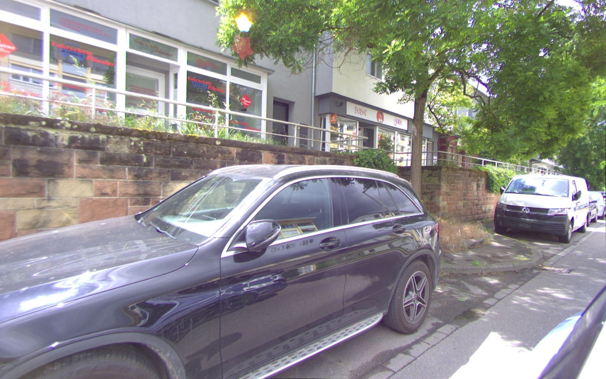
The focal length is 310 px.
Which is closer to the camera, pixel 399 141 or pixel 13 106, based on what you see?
pixel 13 106

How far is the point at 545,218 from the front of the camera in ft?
29.0

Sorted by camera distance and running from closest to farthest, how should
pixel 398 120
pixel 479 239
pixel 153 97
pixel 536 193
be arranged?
1. pixel 153 97
2. pixel 479 239
3. pixel 536 193
4. pixel 398 120

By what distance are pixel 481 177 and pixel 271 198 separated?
11.4 metres

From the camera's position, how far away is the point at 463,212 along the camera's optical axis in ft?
29.4

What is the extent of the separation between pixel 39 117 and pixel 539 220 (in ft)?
36.7

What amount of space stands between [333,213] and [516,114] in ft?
14.5

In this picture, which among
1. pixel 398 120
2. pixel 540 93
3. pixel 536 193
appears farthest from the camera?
pixel 398 120

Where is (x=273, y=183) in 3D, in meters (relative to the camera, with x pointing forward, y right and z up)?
(2.15, -0.17, 0.01)

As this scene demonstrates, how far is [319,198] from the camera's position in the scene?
2782 mm

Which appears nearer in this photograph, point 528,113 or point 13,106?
point 13,106

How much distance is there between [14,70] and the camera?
10.6 ft

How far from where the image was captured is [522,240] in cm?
793

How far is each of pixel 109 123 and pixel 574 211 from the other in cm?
1145

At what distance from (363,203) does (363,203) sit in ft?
0.08

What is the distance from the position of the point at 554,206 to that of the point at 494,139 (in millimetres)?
4728

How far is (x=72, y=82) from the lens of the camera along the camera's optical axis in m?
3.55

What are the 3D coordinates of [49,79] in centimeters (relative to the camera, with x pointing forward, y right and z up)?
(343, -274, 113)

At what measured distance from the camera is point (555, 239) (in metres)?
9.10

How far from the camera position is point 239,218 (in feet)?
11.6

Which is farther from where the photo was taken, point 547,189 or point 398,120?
point 398,120

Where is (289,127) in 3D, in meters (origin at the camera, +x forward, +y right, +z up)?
(11.35, -0.34, 2.02)

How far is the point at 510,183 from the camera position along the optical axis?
34.1 ft
